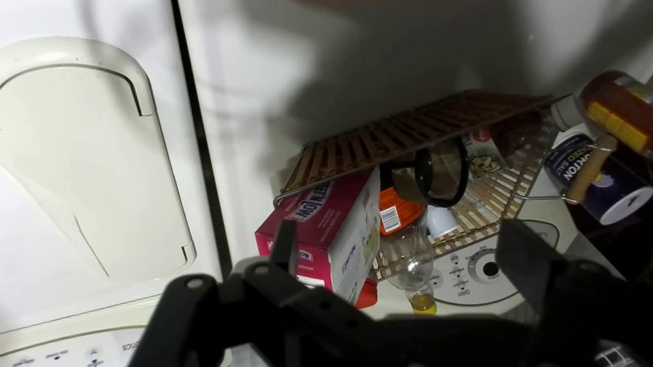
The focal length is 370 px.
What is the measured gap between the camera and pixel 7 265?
0.412m

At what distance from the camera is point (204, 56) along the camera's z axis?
1.073ft

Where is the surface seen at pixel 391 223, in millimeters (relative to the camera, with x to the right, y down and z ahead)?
(75, 46, 451)

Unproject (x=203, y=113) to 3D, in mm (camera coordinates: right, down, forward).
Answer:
(-121, -70, 365)

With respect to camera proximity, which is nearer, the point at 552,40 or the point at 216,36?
the point at 216,36

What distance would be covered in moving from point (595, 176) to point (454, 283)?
0.290 metres

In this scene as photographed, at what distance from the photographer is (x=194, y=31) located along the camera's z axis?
1.016 feet

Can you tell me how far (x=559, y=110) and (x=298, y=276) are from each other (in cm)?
29.9

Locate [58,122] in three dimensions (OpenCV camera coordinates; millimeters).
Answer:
(-221, -52, 308)

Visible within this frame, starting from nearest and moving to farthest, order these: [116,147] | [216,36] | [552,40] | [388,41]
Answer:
[216,36]
[116,147]
[388,41]
[552,40]

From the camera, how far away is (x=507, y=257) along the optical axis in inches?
6.03

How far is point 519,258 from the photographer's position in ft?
0.471

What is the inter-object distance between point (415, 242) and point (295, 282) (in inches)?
15.64

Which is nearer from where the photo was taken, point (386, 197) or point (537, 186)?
point (386, 197)

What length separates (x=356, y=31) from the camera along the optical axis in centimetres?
36.1

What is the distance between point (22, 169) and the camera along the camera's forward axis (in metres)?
0.328

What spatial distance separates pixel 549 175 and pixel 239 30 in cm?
57.2

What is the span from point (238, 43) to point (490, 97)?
0.280 metres

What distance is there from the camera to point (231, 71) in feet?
1.130

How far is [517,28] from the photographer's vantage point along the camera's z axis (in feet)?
1.402

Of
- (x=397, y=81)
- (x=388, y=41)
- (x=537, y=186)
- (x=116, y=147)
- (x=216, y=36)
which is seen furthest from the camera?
(x=537, y=186)

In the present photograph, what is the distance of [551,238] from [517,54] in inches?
16.57
